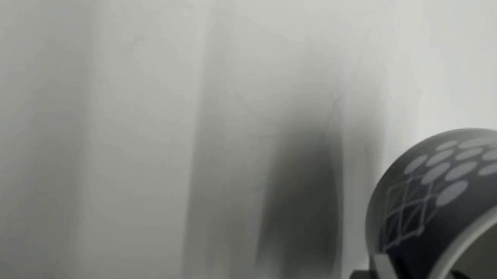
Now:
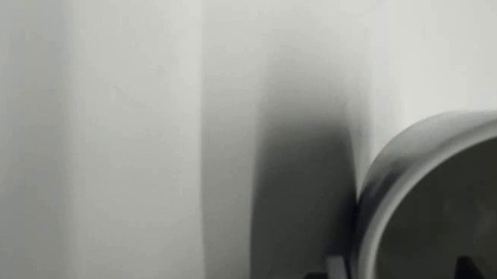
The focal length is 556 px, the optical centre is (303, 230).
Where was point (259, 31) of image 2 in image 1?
[275, 30]
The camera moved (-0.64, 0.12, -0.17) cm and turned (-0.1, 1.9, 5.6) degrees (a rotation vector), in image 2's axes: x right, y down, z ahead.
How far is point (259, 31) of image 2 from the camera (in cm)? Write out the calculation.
In image 1: (275, 30)
Lens distortion: small
With the camera's turn undone = (275, 30) rotated by (0.1, -1.9, -5.6) degrees = (237, 33)
Shift in x = 237 − 259 = -22 px
Pixels from centre = 237 − 303 = -66 px
Depth = (focal length × move right − pixels from centre × move ahead) ÷ shift = (556 × (-0.64) − (-66) × (-0.17)) ÷ (-22) = (-355.84 − 11.22) ÷ (-22) = -367.06 ÷ (-22) = 16.7 cm
